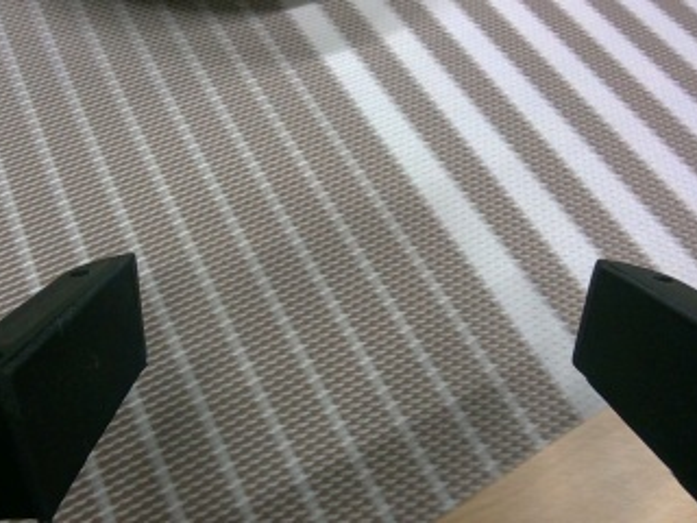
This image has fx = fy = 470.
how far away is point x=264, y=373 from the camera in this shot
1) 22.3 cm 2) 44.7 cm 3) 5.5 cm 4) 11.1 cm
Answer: 4) 11.1 cm
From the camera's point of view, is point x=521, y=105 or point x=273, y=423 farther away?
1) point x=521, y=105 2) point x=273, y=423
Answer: 1) point x=521, y=105
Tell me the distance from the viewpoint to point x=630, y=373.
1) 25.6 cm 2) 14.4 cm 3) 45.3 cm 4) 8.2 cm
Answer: 4) 8.2 cm
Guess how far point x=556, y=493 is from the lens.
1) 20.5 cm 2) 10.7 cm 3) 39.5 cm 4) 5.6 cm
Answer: 2) 10.7 cm
